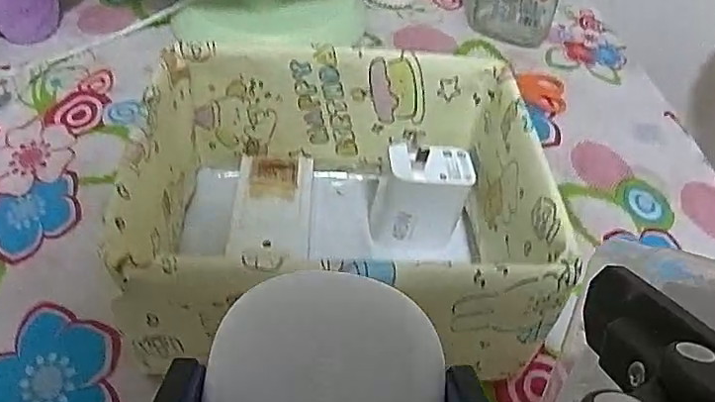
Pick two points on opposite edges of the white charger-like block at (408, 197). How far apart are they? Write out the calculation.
True size ≈ 5.0 cm
Edges: (378, 188), (462, 213)
Size in the image = sqrt((462 - 378)^2 + (213 - 188)^2) = 88 px
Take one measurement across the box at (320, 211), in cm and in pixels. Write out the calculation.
True size ≈ 19.8 cm
Edges: (108, 208), (566, 215)
Size in the image = sqrt((566 - 108)^2 + (215 - 208)^2) = 458 px
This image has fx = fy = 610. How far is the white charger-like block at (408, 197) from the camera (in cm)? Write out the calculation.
Distance = focal length * true size / size in the image = 610 * 5.0 / 88 = 34.7 cm
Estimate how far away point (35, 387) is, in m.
0.287
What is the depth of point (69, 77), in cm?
46.2
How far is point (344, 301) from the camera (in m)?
0.118
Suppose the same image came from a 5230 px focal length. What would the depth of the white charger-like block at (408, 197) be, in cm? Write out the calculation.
Distance = focal length * true size / size in the image = 5230 * 5.0 / 88 = 297.2 cm
